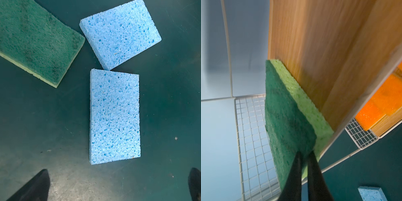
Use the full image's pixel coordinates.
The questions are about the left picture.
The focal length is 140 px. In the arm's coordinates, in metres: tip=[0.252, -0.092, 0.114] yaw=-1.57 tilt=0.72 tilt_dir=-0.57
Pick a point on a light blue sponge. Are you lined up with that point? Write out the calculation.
Light blue sponge: pixel (114, 116)
Spot straight below the gripper: (88, 139)
Error right in the picture ≈ 0.036 m
Error up in the picture ≈ 0.027 m
Picture right, in the arm's axes = (cos(yaw), sin(yaw)) = (cos(-1.57), sin(-1.57)) = (0.001, -1.000)
Picture up, in the arm's axes = (-sin(yaw), cos(yaw)) = (1.000, 0.001)
Move = error right * picture right + error up * picture up = 0.036 * (0.001, -1.000) + 0.027 * (1.000, 0.001) = (0.027, -0.036) m
Target = tip + move = (0.252, -0.092) + (0.027, -0.036) = (0.279, -0.128) m
Distance to move = sqrt(0.027^2 + (-0.036)^2) = 0.045 m
Lined up (within 0.02 m)? 0.045 >= 0.02, so no
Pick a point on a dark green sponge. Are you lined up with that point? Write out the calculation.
Dark green sponge: pixel (13, 26)
Spot straight below the gripper: (88, 139)
Error right in the picture ≈ -0.089 m
Error up in the picture ≈ 0.125 m
Picture right, in the arm's axes = (cos(yaw), sin(yaw)) = (cos(-1.57), sin(-1.57)) = (0.001, -1.000)
Picture up, in the arm's axes = (-sin(yaw), cos(yaw)) = (1.000, 0.001)
Move = error right * picture right + error up * picture up = -0.089 * (0.001, -1.000) + 0.125 * (1.000, 0.001) = (0.125, 0.089) m
Target = tip + move = (0.252, -0.092) + (0.125, 0.089) = (0.377, -0.003) m
Distance to move = sqrt(0.125^2 + 0.089^2) = 0.153 m
Lined up (within 0.02 m)? 0.153 >= 0.02, so no
